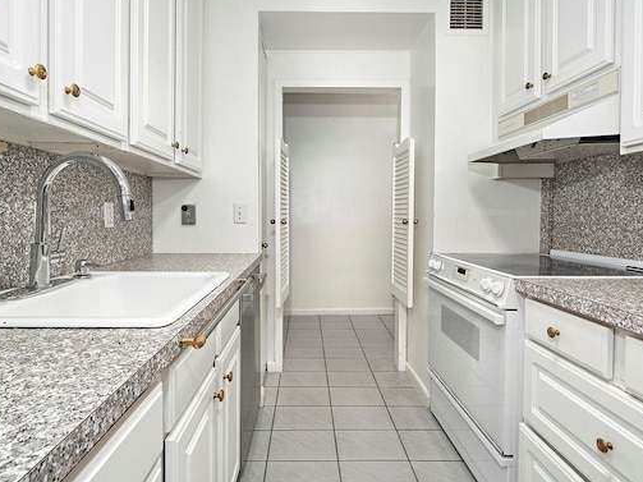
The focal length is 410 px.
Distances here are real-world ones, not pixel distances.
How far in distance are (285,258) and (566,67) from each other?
1909 mm

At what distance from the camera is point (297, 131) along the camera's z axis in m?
4.39

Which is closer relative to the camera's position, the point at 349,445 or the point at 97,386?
the point at 97,386

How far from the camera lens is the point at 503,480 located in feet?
4.76

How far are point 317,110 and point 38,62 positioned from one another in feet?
12.1

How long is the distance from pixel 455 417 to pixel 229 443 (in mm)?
1080

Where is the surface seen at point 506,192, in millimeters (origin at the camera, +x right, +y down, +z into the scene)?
(1040, -272, 2311)

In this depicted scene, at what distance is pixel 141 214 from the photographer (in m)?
2.11

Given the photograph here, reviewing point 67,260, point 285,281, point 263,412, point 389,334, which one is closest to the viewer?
point 67,260

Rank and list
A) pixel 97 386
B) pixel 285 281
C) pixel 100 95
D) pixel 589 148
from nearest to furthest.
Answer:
pixel 97 386, pixel 100 95, pixel 589 148, pixel 285 281

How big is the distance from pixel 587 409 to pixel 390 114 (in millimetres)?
3819

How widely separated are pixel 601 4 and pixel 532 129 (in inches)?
21.2

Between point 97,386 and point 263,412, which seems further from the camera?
point 263,412

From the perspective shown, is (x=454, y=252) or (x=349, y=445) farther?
(x=454, y=252)

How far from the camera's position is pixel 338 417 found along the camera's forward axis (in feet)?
7.24

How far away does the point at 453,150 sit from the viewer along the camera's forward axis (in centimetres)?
230

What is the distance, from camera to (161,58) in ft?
5.14

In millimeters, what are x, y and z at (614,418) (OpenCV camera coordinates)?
(696, 424, 978)

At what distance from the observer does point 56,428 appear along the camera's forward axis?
406mm

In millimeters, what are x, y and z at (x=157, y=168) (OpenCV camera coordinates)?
(-739, -328, 1827)

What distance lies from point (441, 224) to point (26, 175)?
191 centimetres

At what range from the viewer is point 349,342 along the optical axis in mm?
3561

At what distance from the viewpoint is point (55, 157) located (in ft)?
4.43
